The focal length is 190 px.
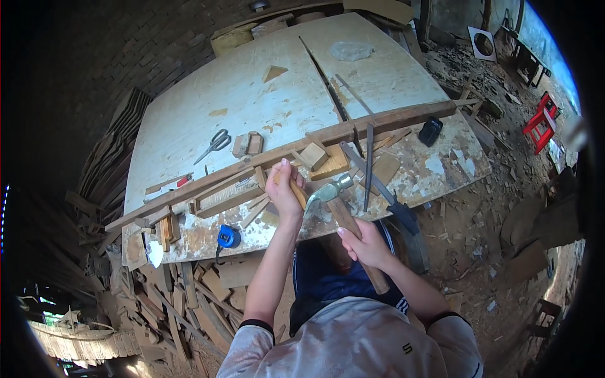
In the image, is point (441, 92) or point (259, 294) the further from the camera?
point (441, 92)

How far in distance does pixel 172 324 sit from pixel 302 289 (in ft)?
4.871

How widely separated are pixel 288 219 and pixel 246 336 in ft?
0.853

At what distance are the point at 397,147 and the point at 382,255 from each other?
31.6 cm

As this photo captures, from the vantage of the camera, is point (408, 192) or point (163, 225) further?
point (163, 225)

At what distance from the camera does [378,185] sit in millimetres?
471

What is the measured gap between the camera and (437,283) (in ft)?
3.068

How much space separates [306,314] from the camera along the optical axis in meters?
0.512

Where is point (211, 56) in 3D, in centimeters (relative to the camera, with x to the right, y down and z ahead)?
(-87.2, -134.2, 145.9)

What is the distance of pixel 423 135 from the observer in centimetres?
47.6

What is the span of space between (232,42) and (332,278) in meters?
1.767

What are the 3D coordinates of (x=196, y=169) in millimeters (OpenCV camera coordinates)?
(-391, -77, 672)

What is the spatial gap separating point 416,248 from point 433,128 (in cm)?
36.9

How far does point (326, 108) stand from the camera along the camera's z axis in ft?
1.984

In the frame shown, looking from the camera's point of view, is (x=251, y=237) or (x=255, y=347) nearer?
(x=255, y=347)

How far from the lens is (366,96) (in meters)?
0.585

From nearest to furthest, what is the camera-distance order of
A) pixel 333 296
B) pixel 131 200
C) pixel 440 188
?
pixel 440 188, pixel 333 296, pixel 131 200

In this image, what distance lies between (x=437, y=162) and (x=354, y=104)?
32.4cm

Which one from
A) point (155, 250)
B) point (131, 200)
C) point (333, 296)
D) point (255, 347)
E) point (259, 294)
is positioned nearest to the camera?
point (255, 347)

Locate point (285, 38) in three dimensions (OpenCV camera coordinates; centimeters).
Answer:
(-7.6, -88.2, 87.5)

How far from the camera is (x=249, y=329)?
0.313 meters

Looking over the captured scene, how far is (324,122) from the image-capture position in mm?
589

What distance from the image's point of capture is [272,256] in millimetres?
384
